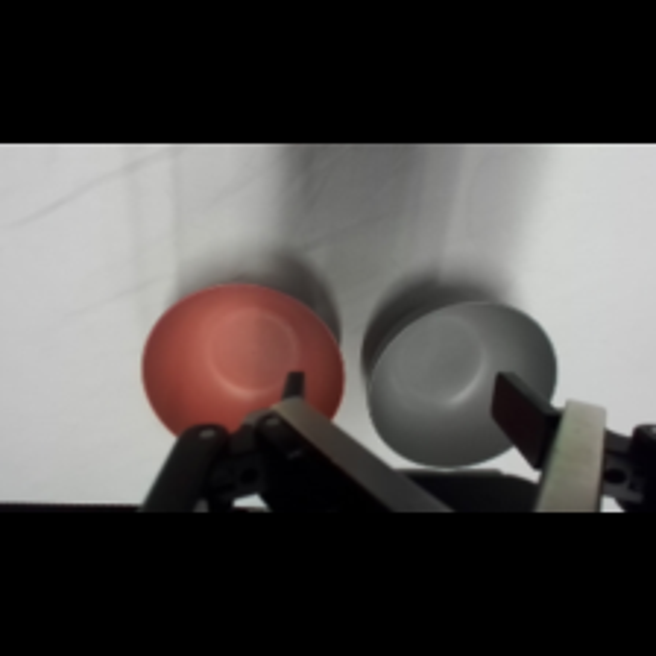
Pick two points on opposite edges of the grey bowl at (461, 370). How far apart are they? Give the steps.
Real size ≈ 17.7 cm
Edge pixels: (370, 385), (554, 385)
Size in pixels = 554 - 370 = 184 px
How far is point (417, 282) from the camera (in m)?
0.349
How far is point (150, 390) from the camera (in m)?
0.308
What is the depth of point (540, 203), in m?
0.330
